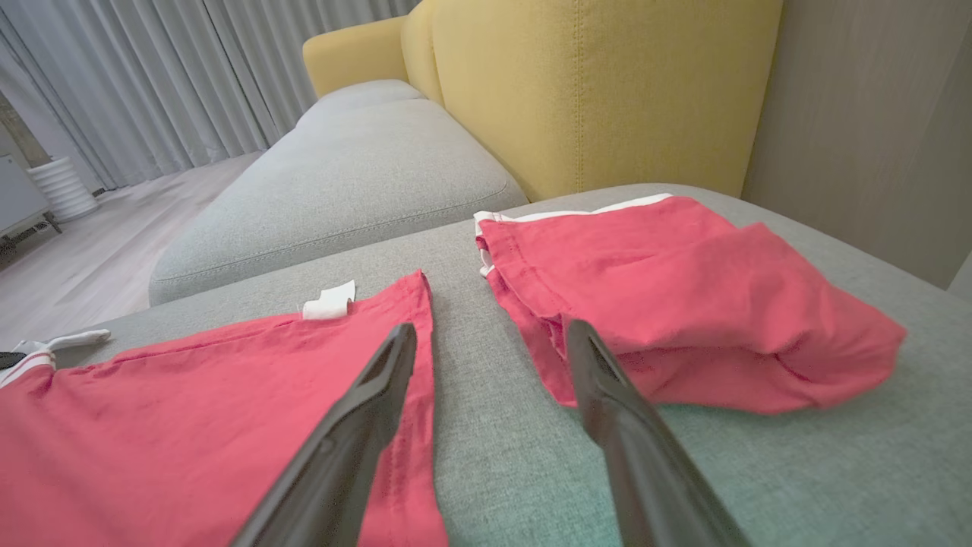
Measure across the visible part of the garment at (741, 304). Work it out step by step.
True size ≈ 16.7 cm
Endpoints: (496, 295), (878, 310)
Apparent size = √((878 - 496)² + (310 - 295)²) = 382 px
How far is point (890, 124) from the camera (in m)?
0.39
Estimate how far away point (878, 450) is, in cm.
13.0
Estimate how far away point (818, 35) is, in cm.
41.8
